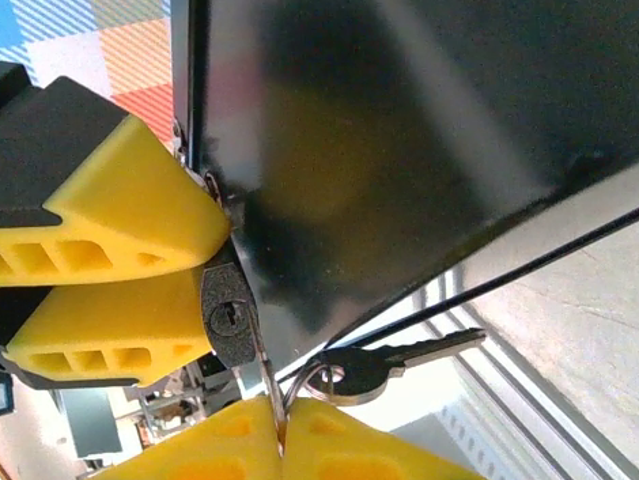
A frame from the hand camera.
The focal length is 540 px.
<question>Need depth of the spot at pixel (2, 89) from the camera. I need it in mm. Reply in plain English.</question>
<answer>Measured from the camera, the spot at pixel (2, 89) is 143 millimetres away.</answer>
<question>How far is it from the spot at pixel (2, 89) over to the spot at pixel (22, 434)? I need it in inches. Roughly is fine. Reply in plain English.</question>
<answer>Measured in 3D, the distance from the spot at pixel (2, 89) to the spot at pixel (22, 434) is 194 inches.</answer>
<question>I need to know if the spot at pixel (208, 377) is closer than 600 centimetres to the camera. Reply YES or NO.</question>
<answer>YES</answer>
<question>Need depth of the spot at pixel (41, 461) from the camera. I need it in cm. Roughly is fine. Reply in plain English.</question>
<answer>Relative to the camera, the spot at pixel (41, 461) sits at a depth of 424 centimetres.</answer>
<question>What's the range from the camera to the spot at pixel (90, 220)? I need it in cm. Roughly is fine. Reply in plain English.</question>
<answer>Seen from the camera, the spot at pixel (90, 220) lies at a depth of 11 centimetres.</answer>
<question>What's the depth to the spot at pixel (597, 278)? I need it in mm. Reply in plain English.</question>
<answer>The estimated depth of the spot at pixel (597, 278) from the camera is 268 millimetres.</answer>
